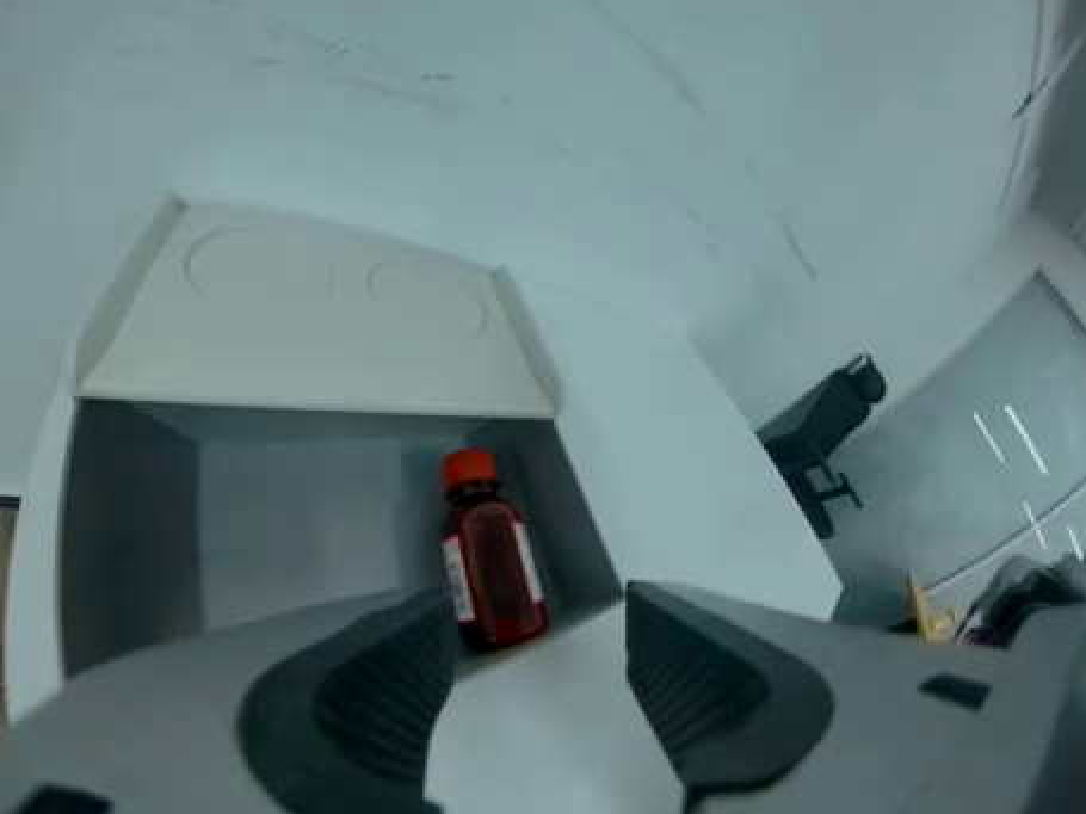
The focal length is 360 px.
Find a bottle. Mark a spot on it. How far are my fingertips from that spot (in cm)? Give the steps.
Where the fingertips would meet: at (564, 580), depth ≈ 11.0 cm
Bottle: at (500, 605), depth ≈ 15.0 cm
Ahead = object depth − fingertip depth = 15.0 − 11.0 = 4.0 cm
Right of the fingertips ≈ -2.6 cm
Down from the fingertips ≈ 3.2 cm
Total distance = √(ahead² + right² + down²) = √(4.0² + (-2.6)² + 3.2²) = 5.7 cm
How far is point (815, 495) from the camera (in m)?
1.75
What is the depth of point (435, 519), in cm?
19.2
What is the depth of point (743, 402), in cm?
129.4
